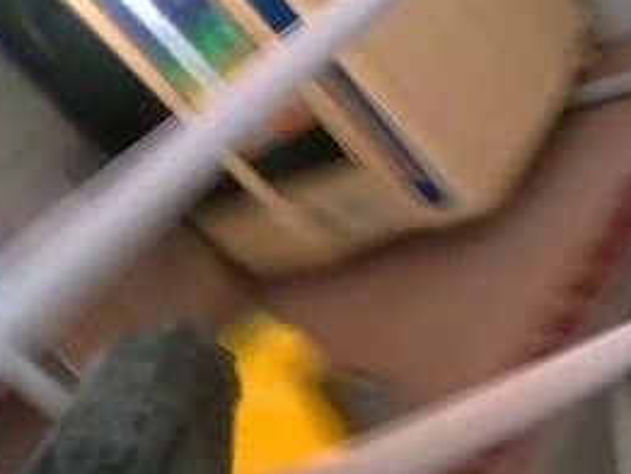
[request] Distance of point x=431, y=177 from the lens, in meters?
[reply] 0.437 m
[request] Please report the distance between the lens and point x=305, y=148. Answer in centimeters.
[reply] 47.1 cm
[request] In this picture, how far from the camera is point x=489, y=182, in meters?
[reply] 0.439 m
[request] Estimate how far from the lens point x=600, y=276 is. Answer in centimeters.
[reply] 38.9 cm
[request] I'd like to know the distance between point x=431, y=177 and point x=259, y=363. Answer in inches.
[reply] 4.7 in
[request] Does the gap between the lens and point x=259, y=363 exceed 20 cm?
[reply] yep
